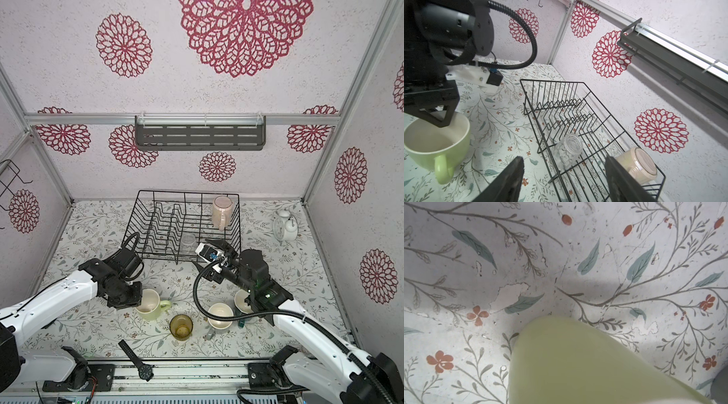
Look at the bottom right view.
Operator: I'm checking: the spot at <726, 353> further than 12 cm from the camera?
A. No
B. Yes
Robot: B
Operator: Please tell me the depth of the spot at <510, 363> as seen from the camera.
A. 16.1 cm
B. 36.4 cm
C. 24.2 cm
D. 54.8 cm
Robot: A
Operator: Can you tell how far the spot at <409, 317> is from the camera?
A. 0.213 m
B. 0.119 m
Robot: B
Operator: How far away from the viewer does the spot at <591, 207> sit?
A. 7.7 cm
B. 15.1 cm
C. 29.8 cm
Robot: B
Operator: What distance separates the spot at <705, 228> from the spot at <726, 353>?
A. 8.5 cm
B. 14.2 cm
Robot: B
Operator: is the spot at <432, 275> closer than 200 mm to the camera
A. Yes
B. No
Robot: A
